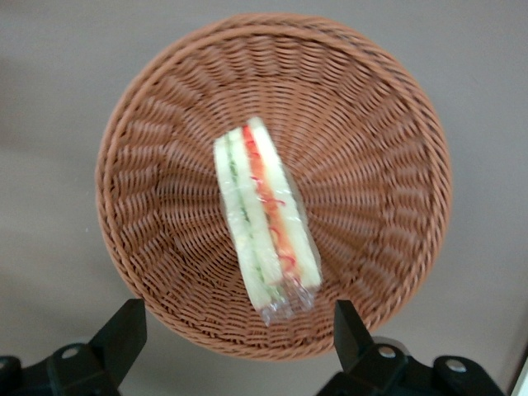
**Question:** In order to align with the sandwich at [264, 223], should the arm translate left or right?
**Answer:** right

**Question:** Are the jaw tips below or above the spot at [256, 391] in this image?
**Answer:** Above.

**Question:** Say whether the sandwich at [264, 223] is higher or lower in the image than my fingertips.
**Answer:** Higher.

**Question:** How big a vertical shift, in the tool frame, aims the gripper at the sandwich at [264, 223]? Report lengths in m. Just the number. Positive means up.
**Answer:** 0.028

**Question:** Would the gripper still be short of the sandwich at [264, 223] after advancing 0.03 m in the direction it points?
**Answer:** Yes.

